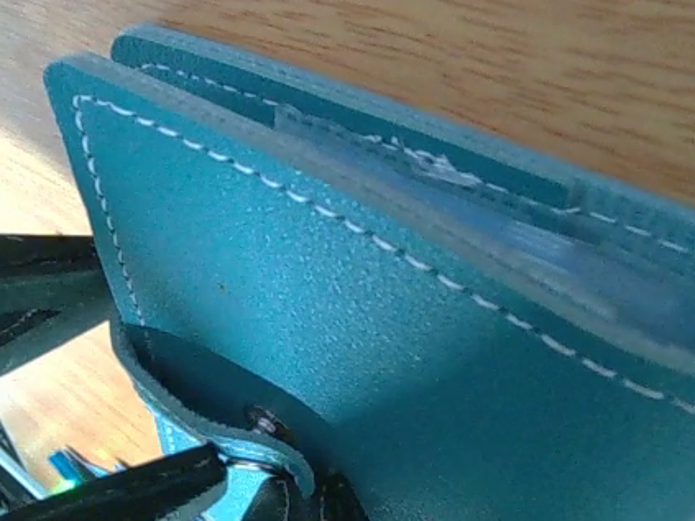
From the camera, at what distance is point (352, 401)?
0.228ft

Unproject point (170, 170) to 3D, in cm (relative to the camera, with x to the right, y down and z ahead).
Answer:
(-1.8, -0.9, 6.3)

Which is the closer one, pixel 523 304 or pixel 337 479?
pixel 523 304

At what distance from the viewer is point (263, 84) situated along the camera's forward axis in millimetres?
70

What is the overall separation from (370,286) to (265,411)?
1.37 inches

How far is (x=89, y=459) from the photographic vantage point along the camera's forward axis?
26.4cm

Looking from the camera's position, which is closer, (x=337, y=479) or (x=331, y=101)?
(x=331, y=101)

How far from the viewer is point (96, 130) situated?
66 mm

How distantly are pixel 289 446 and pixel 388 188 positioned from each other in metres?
0.05

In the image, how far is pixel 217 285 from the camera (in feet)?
0.23

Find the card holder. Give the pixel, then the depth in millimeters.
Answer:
(470, 382), 56 millimeters

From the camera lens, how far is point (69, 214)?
0.423 feet

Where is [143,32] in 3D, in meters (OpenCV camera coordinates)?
(-0.025, -0.028, 0.079)

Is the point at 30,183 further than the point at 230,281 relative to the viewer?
Yes

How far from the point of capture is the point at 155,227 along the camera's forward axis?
7.1 cm

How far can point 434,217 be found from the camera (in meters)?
0.05

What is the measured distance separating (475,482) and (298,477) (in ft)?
0.09
